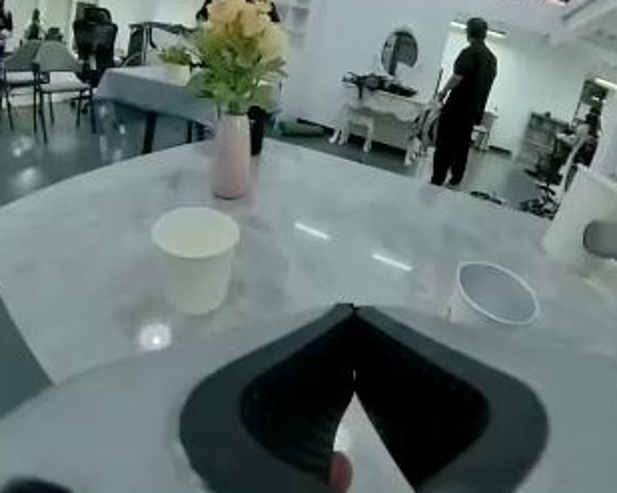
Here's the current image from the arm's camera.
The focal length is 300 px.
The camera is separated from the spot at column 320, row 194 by 53.1 cm.
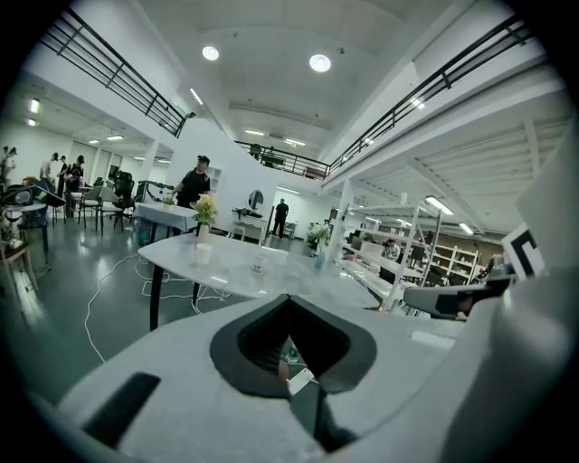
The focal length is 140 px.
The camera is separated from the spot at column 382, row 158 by 206.8 cm.
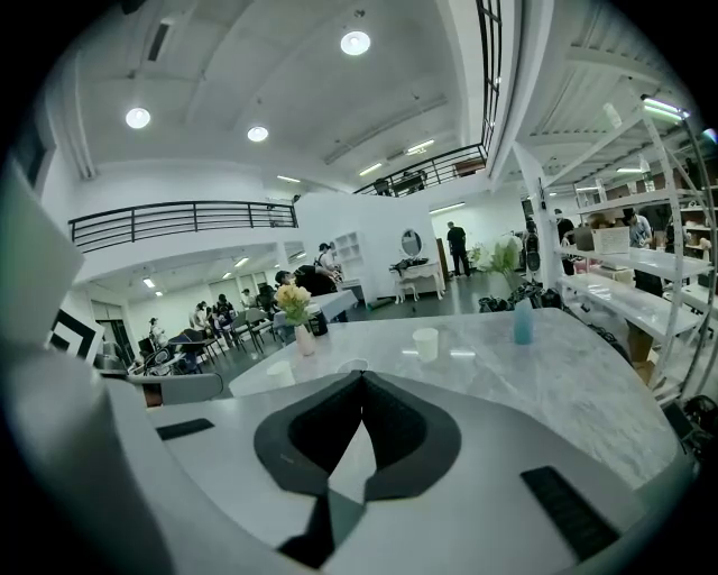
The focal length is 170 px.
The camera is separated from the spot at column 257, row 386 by 47.9 cm.
